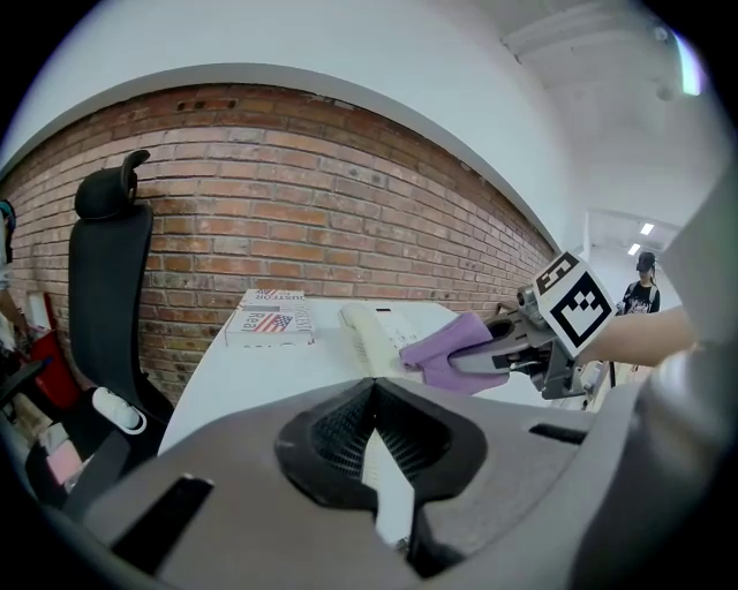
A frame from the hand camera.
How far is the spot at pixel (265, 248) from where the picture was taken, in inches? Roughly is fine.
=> 19 inches
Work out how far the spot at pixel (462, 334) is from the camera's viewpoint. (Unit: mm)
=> 197 millimeters
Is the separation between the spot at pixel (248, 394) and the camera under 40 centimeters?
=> Yes
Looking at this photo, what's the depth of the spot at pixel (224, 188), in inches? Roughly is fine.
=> 15 inches
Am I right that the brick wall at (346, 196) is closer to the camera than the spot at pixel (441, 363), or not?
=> No
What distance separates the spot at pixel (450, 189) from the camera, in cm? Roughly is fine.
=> 69 centimeters
